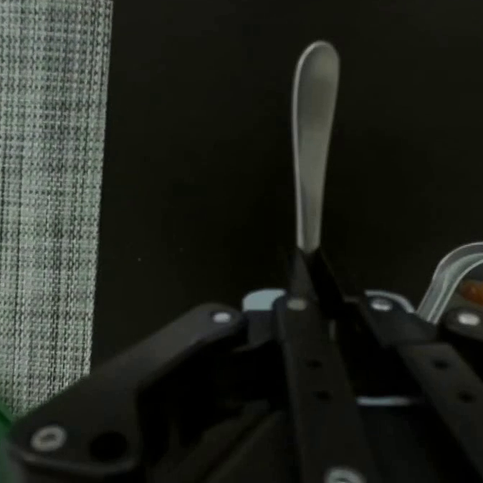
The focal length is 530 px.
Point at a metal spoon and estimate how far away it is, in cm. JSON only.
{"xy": [314, 132], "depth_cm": 17.8}
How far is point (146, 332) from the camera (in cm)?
24.7
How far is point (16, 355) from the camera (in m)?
0.251
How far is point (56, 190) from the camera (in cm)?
24.3
